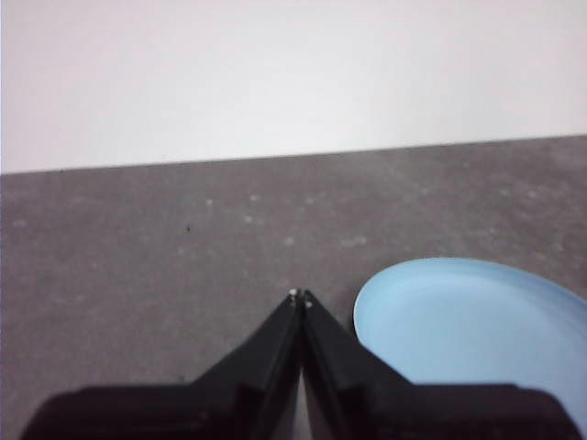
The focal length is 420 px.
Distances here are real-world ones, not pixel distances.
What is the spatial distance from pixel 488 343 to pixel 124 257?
379 mm

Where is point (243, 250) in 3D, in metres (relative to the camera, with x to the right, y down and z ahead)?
(-0.067, 0.035, 0.484)

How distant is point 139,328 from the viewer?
0.362 metres

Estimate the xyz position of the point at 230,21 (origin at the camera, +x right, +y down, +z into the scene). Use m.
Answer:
(-0.119, -0.338, 0.708)

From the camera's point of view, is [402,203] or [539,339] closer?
[539,339]

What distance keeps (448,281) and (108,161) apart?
2.052 ft

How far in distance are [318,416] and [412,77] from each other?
2.707ft

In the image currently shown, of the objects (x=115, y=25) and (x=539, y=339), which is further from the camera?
(x=115, y=25)

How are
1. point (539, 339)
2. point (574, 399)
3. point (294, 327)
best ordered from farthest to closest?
point (539, 339) → point (574, 399) → point (294, 327)

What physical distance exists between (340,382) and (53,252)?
19.46 inches

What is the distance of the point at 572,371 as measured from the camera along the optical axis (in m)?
0.313

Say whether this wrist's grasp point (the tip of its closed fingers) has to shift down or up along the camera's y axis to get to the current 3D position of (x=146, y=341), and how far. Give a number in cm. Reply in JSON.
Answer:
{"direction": "down", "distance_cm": 7.4}

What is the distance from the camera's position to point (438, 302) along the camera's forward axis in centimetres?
39.1

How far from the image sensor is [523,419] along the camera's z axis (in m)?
0.052

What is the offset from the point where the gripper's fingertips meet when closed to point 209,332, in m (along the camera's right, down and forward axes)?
(-0.078, 0.069, 0.225)

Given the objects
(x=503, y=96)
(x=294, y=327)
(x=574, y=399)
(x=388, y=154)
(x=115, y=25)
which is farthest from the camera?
(x=503, y=96)

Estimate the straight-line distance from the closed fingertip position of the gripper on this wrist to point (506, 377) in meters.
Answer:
0.251

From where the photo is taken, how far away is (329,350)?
0.091 meters

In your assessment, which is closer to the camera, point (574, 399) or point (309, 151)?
point (574, 399)

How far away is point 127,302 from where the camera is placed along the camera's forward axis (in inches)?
15.54

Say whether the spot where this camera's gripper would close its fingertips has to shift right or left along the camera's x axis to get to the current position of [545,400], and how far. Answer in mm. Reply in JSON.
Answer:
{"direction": "right", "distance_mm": 32}

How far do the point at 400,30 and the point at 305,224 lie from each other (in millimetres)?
462

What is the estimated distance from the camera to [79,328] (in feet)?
1.186

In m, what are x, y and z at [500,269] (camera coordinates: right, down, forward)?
(0.194, 0.048, 0.407)

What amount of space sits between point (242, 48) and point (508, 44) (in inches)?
20.89

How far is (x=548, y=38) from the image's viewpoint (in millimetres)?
850

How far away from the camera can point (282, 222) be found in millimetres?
553
